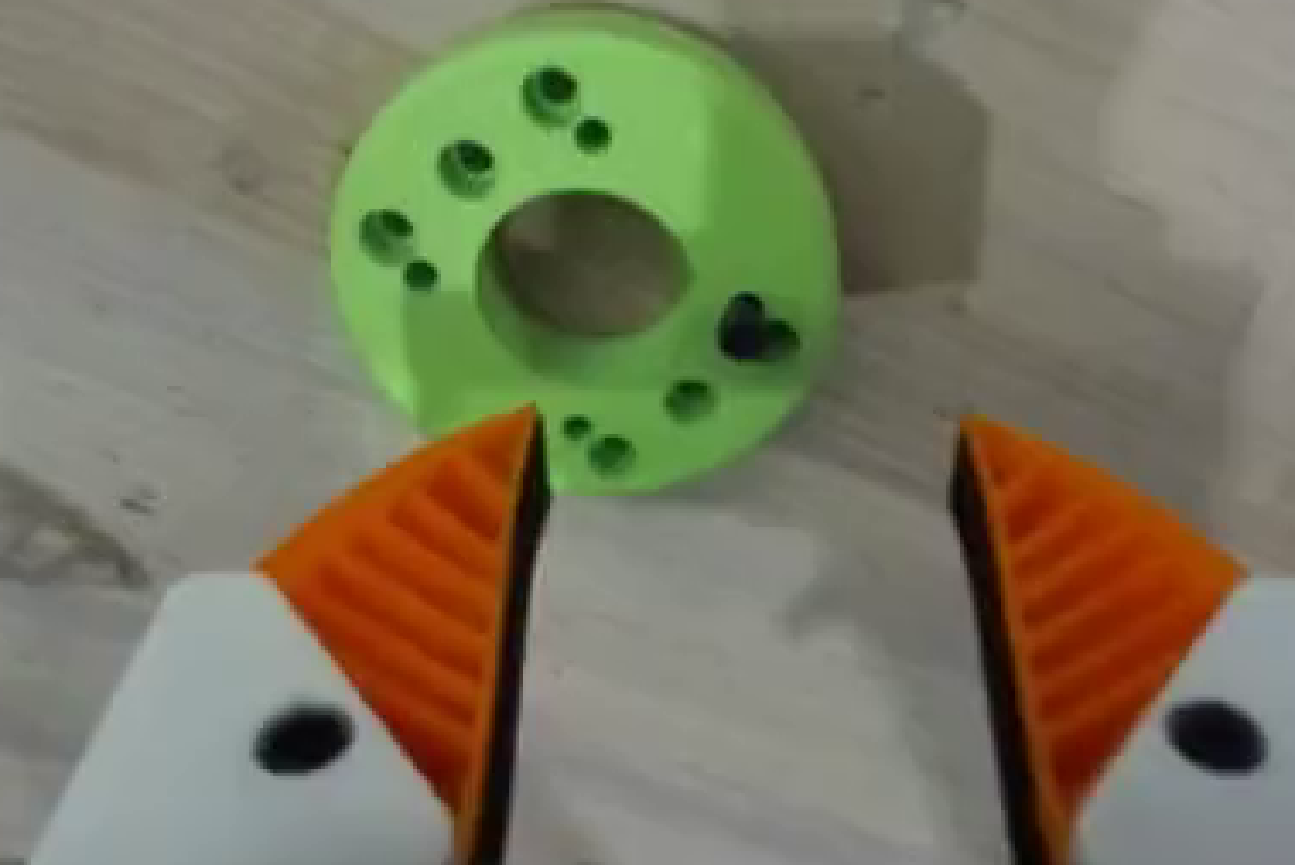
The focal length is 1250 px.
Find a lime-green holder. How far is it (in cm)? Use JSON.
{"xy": [589, 100], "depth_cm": 20.0}
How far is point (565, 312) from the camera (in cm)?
23.8
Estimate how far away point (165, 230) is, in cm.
23.4
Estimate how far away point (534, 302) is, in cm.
23.7
